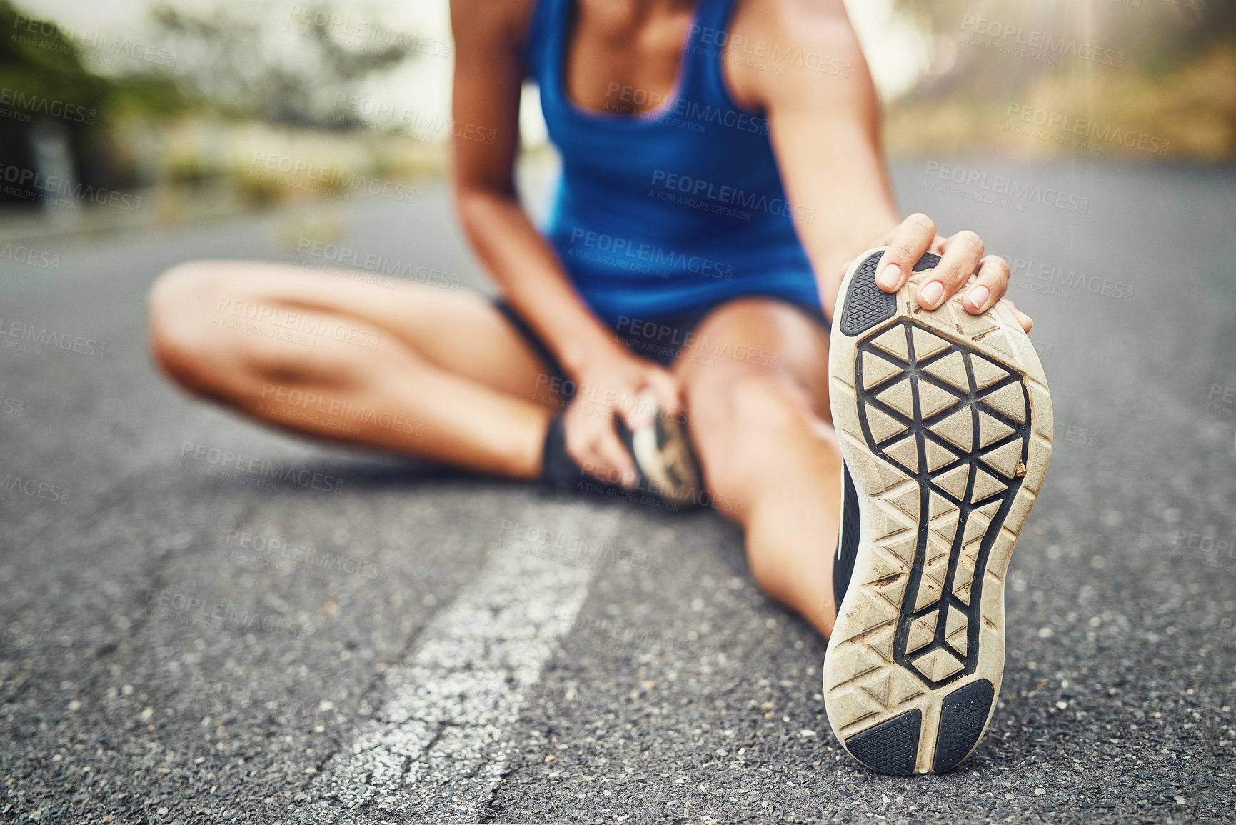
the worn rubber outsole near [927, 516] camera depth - 23 inches
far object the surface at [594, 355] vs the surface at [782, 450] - The surface at [594, 355]
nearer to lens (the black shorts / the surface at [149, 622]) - The surface at [149, 622]
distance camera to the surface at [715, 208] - 37 inches
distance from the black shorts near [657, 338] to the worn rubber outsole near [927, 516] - 17 inches
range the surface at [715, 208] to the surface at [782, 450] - 11 inches
